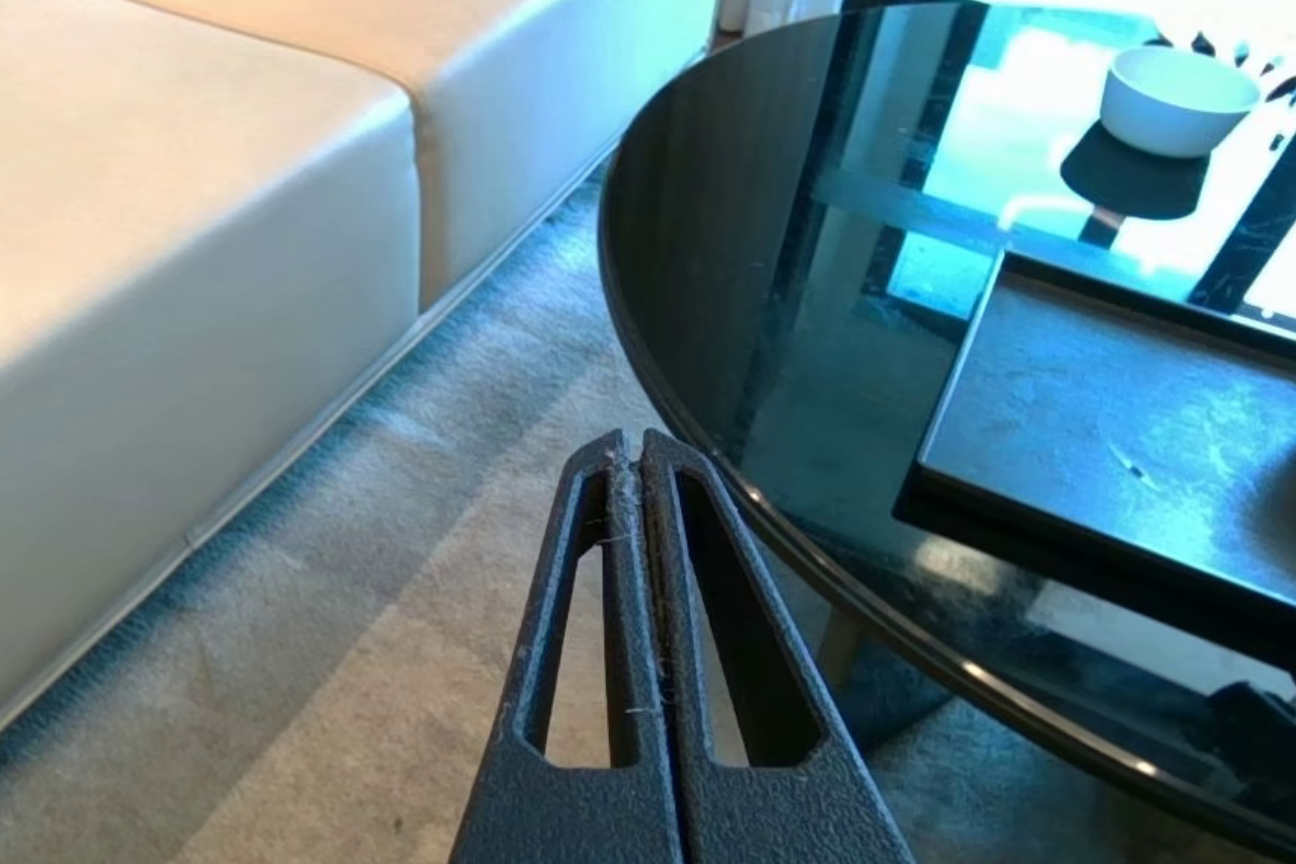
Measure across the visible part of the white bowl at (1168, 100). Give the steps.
True size ~ 10.5 cm
Edges: (1106, 82), (1238, 122)
Apparent size = sqrt((1238 - 1106)**2 + (122 - 82)**2) = 138 px
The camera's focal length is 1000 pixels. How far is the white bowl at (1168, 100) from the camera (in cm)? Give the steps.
Distance from the camera = focal length * true size / apparent size = 1000 * 10.5 / 138 = 76.1 cm
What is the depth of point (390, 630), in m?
1.014
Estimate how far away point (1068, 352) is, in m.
0.615
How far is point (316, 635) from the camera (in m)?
1.005
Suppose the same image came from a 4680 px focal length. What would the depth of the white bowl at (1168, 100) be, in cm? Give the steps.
Distance from the camera = focal length * true size / apparent size = 4680 * 10.5 / 138 = 356.1 cm
